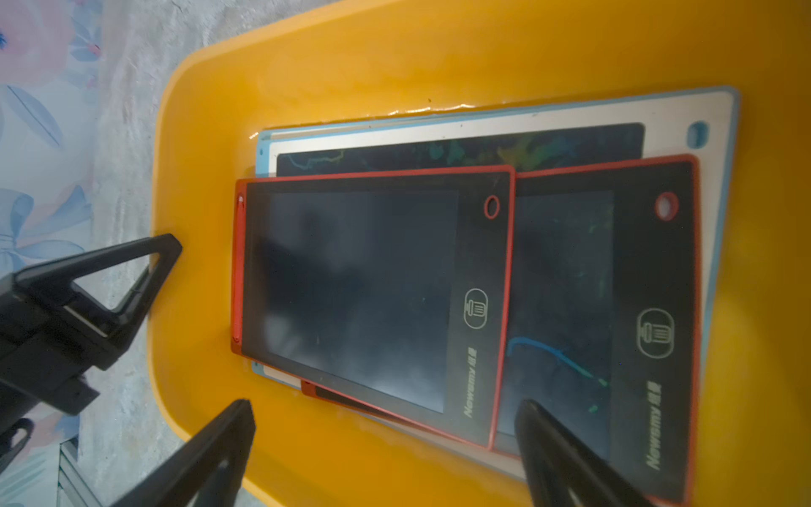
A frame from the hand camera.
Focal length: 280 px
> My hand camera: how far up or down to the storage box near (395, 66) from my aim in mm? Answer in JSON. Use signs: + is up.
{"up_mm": 103}
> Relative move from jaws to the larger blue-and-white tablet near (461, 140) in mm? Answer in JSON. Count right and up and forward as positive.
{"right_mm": 39, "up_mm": 70, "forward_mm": 105}
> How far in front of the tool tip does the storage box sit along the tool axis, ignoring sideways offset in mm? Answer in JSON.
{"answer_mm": 116}
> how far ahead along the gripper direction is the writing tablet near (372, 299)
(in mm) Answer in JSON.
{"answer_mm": 87}
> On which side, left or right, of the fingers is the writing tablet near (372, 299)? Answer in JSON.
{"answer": "left"}
